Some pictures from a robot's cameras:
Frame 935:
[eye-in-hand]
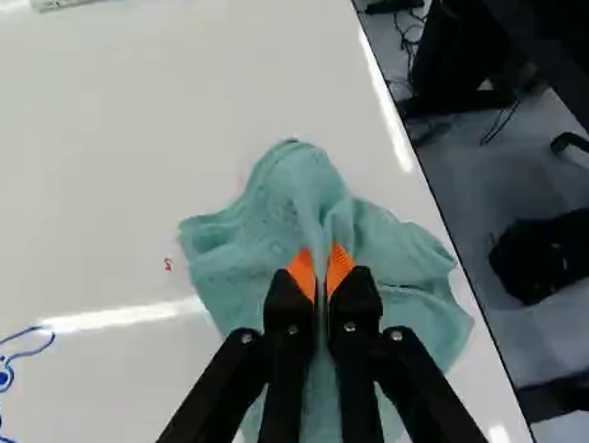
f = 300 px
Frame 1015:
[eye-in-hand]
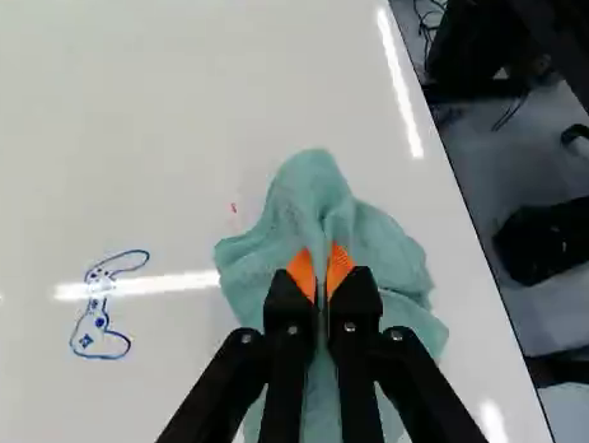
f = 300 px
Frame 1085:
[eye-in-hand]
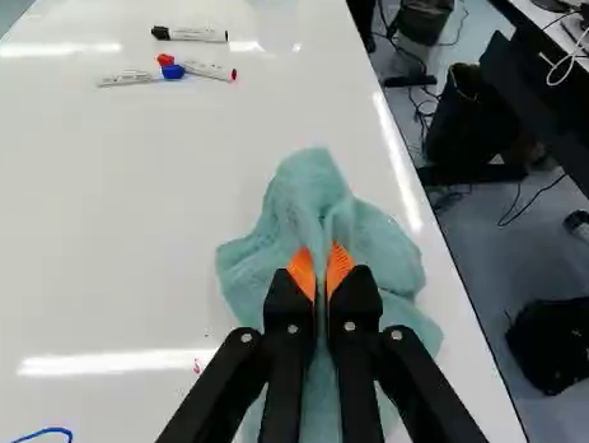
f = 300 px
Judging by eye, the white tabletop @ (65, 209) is 313 mm from the camera.
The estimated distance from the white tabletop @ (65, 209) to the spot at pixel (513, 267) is 1345 mm.
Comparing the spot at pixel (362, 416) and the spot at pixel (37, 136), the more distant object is the spot at pixel (37, 136).
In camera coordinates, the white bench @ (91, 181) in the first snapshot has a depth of 281 mm.
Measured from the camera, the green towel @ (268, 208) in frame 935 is 228 mm away.
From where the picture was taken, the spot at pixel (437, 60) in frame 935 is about 1117 mm away.
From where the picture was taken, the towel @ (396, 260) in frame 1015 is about 193 mm away.
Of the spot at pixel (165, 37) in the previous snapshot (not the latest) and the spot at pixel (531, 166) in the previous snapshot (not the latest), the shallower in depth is the spot at pixel (165, 37) in the previous snapshot (not the latest).
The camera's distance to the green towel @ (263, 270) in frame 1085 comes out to 203 mm.
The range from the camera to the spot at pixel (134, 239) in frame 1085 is 295 mm.
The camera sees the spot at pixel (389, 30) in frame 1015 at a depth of 389 mm.
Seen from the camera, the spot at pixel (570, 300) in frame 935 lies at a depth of 954 mm.
